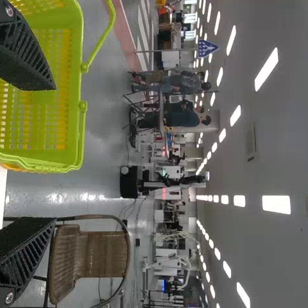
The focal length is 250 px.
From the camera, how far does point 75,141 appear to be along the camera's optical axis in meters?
0.499

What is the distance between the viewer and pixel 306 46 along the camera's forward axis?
3.278m

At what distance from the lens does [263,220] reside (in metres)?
4.961

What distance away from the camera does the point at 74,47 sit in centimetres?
52.8

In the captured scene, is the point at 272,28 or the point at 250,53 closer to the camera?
the point at 272,28

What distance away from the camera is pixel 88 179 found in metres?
3.018

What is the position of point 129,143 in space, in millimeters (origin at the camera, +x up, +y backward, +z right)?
(215, -5427, -520)

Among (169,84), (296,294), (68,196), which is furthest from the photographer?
(169,84)

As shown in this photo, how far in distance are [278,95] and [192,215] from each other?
611.5 centimetres

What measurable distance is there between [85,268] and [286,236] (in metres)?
3.414

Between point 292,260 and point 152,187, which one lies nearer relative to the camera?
point 292,260

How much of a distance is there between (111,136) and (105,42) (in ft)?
4.679

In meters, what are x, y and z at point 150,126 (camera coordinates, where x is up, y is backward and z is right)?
(0.660, -5.969, -0.088)

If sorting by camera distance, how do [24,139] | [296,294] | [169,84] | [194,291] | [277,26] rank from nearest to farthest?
[24,139] < [296,294] < [277,26] < [169,84] < [194,291]

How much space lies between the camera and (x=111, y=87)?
410.1 cm

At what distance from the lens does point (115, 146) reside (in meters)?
4.279

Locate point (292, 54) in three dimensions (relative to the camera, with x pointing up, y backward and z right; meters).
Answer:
(1.429, -3.666, 1.992)

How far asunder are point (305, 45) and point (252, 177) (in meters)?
3.017

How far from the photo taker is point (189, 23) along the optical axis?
27.836ft

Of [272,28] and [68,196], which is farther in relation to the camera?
[272,28]

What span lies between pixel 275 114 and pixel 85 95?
3182 millimetres

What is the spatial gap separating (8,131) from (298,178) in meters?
3.815

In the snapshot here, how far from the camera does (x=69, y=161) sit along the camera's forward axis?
1.606 ft
